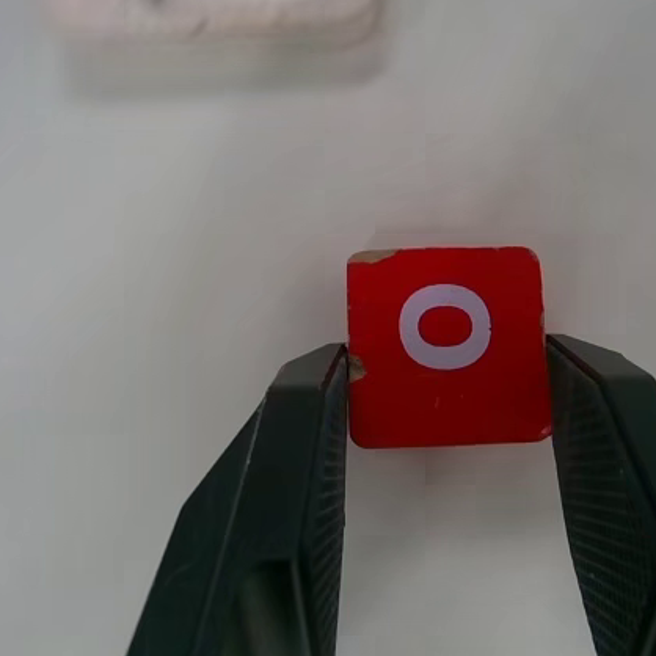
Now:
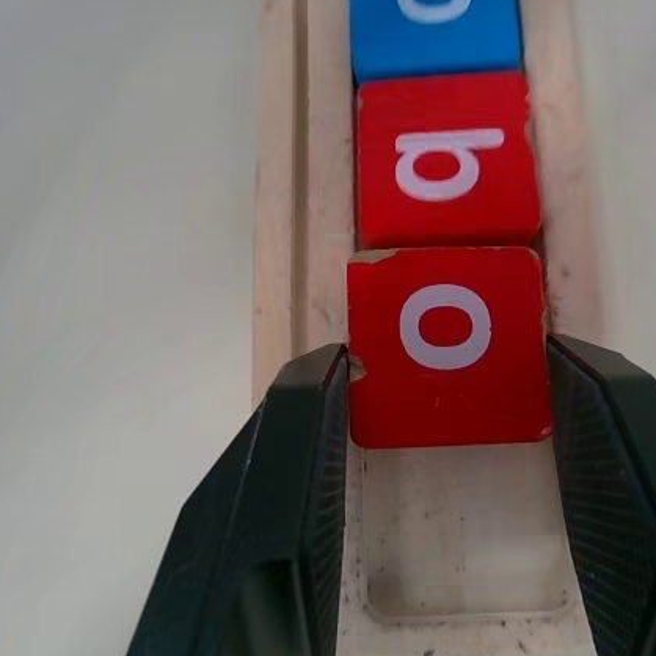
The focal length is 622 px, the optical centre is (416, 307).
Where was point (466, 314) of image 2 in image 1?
moved
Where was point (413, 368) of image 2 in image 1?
moved
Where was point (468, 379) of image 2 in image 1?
moved
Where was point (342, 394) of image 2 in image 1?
on the gripper
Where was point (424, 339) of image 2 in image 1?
moved
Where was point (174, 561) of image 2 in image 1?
on the gripper
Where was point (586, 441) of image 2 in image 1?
on the gripper
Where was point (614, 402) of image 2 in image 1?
on the gripper
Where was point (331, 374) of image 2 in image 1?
on the gripper
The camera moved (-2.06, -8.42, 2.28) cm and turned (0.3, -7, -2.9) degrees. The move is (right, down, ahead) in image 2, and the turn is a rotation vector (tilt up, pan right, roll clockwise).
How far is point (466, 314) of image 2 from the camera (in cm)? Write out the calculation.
In image 1: it moved, so can't triangulate
Estimated depth: about 9.7 cm
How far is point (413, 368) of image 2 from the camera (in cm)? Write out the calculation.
In image 1: it moved, so can't triangulate
Estimated depth: about 9.6 cm
